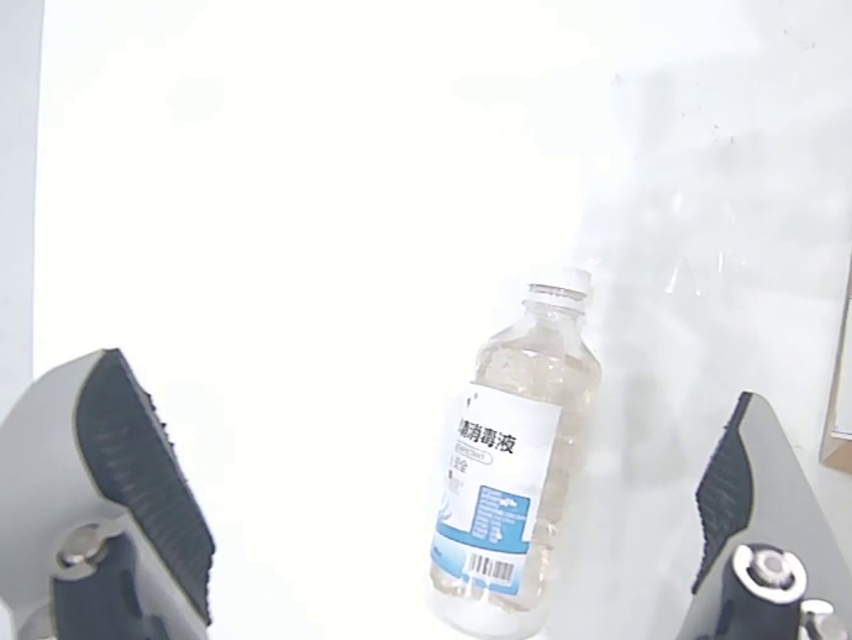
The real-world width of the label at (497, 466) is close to 5 centimetres.
